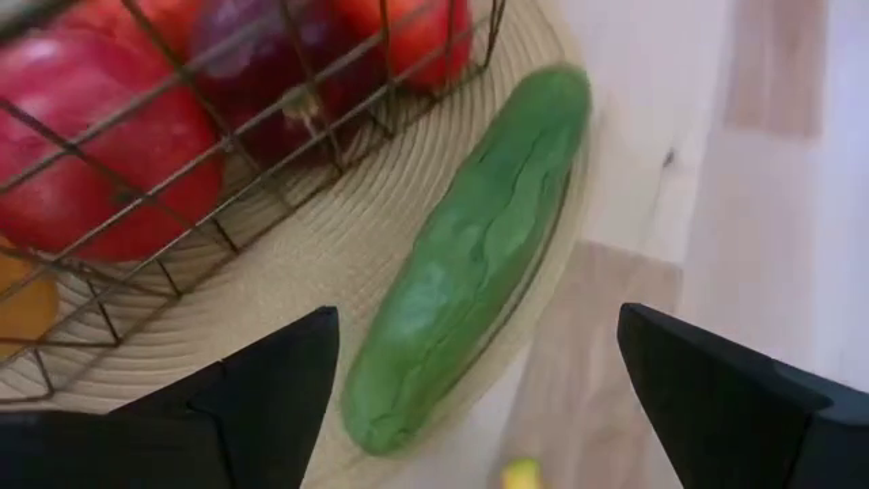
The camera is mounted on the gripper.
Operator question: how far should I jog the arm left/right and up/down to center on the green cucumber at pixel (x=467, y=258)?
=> For a straight-on approach to the green cucumber at pixel (x=467, y=258), shift the end effector 0.1 centimeters left and 0.5 centimeters up.
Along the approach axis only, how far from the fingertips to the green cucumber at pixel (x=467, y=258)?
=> Ignoring sideways offset, the green cucumber at pixel (x=467, y=258) is ahead of the fingertips along the approach axis by 3.4 centimeters.
